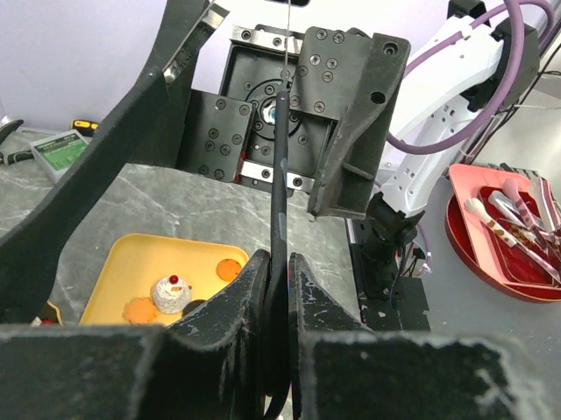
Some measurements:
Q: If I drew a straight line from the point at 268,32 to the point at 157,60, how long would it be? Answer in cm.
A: 9.2 cm
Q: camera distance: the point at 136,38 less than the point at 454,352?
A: no
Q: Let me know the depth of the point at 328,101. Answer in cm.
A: 21.6 cm
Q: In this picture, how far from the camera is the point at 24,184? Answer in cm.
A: 68.7 cm
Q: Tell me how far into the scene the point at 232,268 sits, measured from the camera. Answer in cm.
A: 63.4 cm
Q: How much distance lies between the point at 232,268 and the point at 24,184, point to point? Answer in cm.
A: 40.6 cm
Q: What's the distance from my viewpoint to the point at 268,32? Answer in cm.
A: 23.1 cm
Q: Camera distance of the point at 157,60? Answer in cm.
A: 16.4 cm
